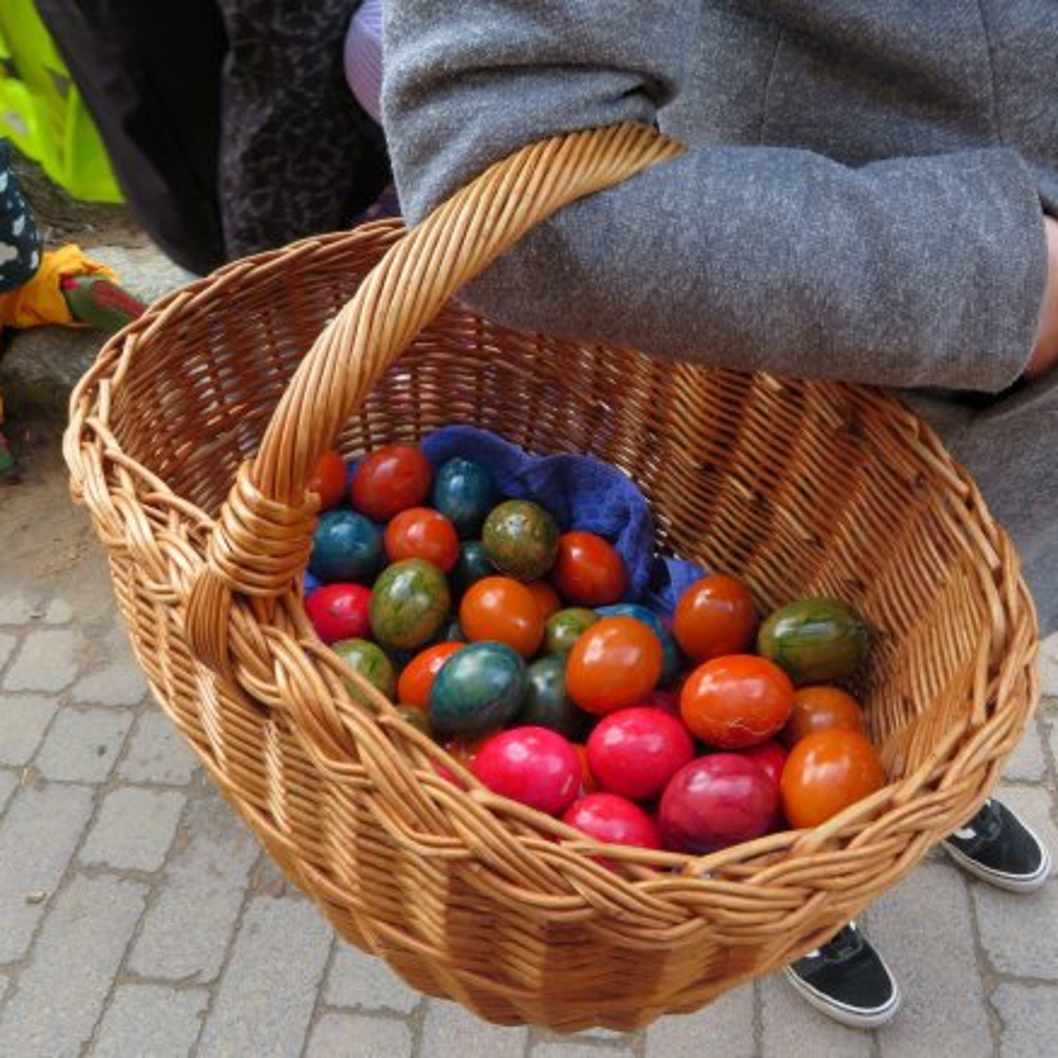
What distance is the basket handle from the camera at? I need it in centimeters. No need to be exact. 61 cm
